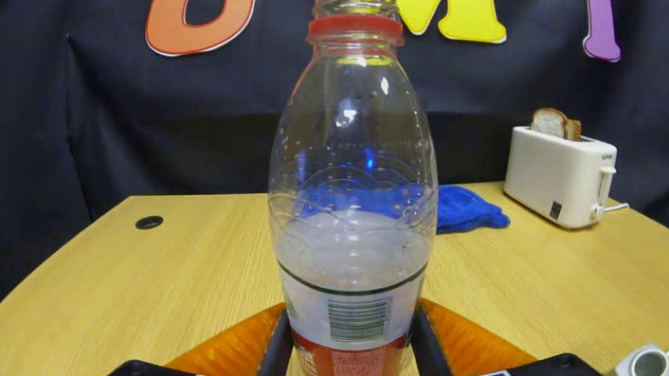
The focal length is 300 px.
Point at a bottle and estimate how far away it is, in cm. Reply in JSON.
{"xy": [353, 159], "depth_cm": 8.6}
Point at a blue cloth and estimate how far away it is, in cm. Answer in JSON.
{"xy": [467, 213], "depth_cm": 41.3}
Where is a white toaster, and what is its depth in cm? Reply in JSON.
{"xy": [560, 169], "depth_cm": 37.9}
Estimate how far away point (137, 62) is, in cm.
47.7
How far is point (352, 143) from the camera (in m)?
0.09
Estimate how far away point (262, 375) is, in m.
0.08
